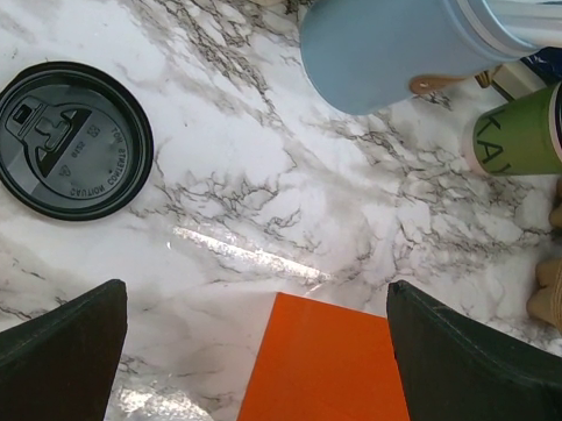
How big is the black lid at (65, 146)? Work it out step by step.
True span ≈ 9.0 cm
Opposite edges: (16, 196), (124, 88)
Span in pixels = √((124 − 16)² + (196 − 88)²) = 153 px
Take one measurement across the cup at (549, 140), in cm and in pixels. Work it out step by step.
True span ≈ 7.2 cm
Opposite edges: (549, 87), (549, 173)
Span in pixels = 173 − 87 = 86 px
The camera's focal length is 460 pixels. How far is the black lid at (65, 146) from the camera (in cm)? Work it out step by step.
Depth = focal length × true span / span in pixels = 460 × 9.0 / 153 = 27.1 cm
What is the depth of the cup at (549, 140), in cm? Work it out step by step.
Depth = focal length × true span / span in pixels = 460 × 7.2 / 86 = 38.5 cm
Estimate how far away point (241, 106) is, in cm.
34.0
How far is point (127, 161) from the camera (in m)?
0.295
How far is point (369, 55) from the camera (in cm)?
31.5
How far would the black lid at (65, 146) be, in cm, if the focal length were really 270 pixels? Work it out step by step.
Depth = focal length × true span / span in pixels = 270 × 9.0 / 153 = 15.9 cm
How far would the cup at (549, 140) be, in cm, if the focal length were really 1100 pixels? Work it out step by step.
Depth = focal length × true span / span in pixels = 1100 × 7.2 / 86 = 92.1 cm
